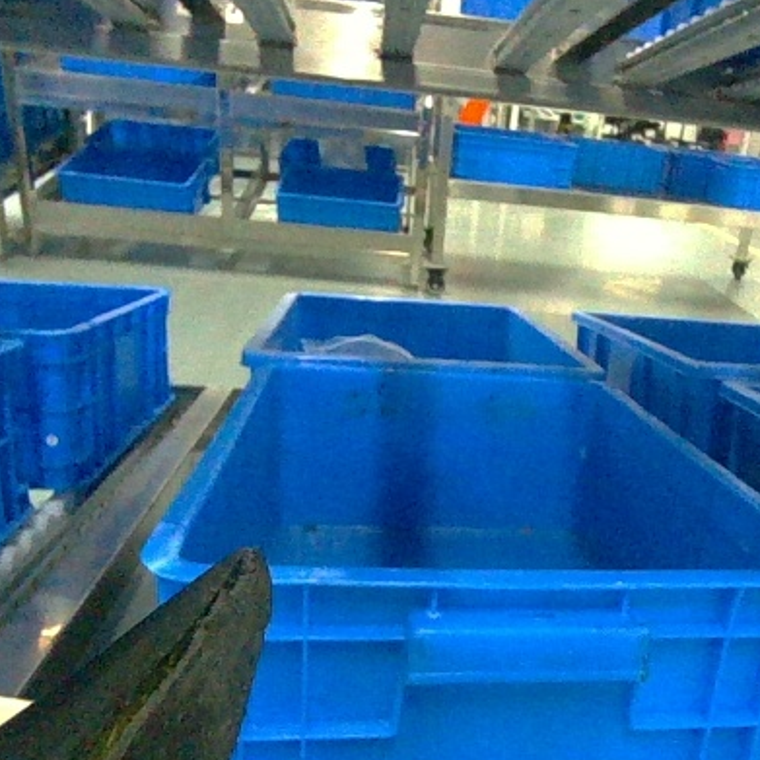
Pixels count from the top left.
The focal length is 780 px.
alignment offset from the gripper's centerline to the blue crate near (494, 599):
Left: 0.9 cm, down: 15.7 cm.
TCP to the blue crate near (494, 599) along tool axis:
17.5 cm.
